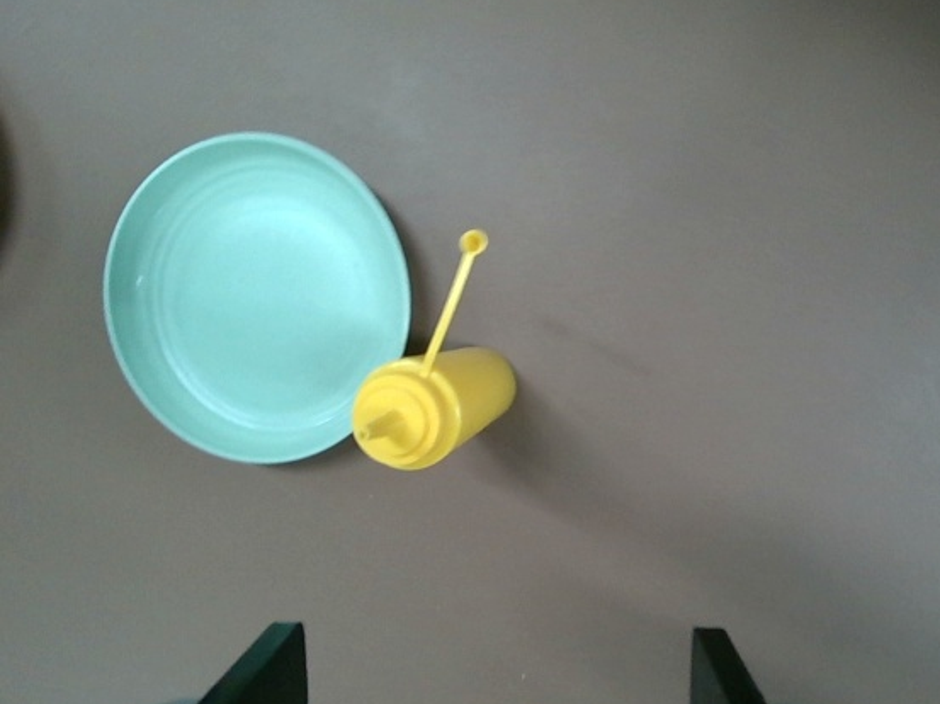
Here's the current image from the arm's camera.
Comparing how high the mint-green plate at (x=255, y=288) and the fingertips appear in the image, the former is higher.
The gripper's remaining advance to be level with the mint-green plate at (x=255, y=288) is 271 millimeters.
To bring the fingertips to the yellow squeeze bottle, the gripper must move 39 millimeters to the left, 46 millimeters up and 107 millimeters forward.
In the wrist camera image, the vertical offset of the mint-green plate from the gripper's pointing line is 102 millimeters up.
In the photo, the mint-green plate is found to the left of the gripper.
